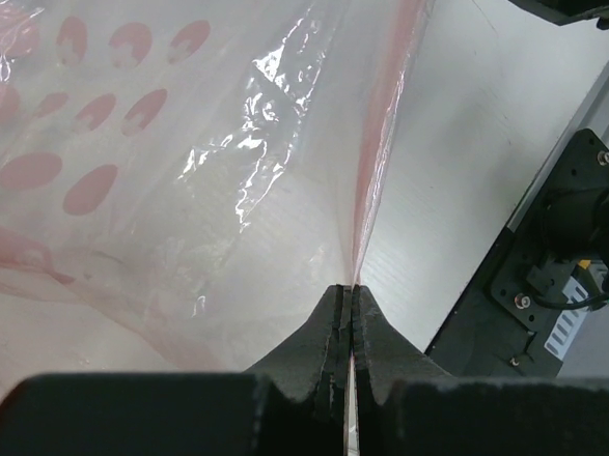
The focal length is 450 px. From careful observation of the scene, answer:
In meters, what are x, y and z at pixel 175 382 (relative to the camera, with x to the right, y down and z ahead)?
(-0.009, 0.011, 0.034)

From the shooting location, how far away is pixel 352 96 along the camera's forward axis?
13.16 inches

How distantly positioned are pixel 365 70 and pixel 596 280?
295 millimetres

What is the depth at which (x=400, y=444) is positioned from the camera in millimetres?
31

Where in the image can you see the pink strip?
(376, 143)

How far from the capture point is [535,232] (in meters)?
0.392

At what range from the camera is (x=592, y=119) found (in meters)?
0.424

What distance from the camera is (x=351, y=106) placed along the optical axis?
333mm

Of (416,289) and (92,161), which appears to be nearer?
(92,161)

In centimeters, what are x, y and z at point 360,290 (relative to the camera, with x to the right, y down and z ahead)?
(1.7, 1.9, 13.3)

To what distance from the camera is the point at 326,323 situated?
0.105 m

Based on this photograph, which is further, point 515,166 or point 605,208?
point 515,166

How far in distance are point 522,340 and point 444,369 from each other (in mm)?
84

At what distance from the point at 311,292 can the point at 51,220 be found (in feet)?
0.553

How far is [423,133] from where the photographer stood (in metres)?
0.368

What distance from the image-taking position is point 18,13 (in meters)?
0.292

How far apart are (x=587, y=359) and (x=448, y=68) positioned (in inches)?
12.17

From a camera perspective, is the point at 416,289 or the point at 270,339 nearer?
the point at 270,339
